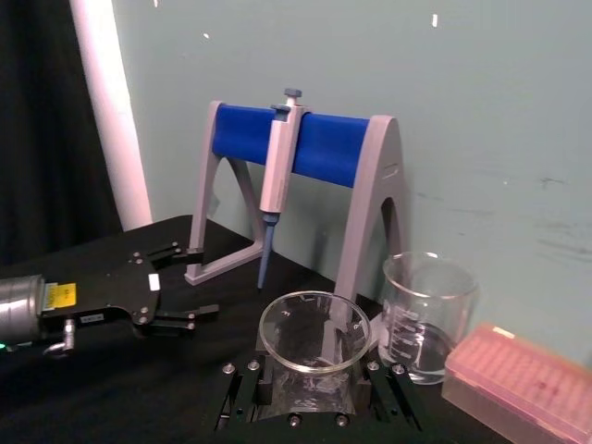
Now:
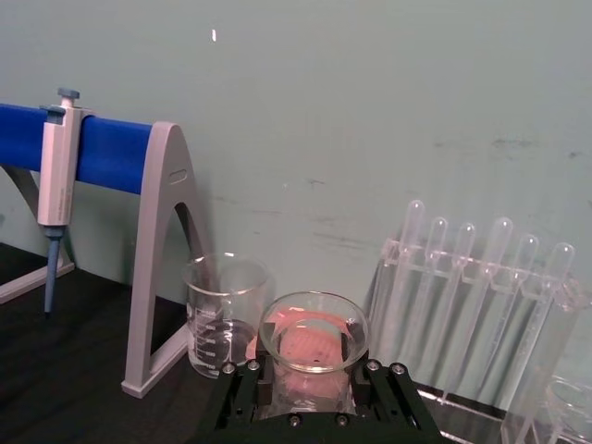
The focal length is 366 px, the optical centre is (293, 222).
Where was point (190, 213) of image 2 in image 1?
[395, 208]
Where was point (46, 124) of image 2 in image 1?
[274, 121]
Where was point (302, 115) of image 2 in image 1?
[541, 101]
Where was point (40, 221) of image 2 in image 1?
[261, 208]
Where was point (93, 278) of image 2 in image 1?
[287, 262]
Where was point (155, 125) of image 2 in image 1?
[373, 119]
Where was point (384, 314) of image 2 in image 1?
out of view
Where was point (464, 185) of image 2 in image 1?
out of view
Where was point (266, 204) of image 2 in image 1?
[478, 204]
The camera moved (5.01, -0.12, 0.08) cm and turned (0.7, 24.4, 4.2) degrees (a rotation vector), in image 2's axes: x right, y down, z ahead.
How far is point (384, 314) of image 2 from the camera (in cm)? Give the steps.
Same point in image 1: out of view, so can't triangulate
Estimated depth ≈ 41.5 cm
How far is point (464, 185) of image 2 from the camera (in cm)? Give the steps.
Same point in image 1: out of view, so can't triangulate
Estimated depth ≈ 34.1 cm
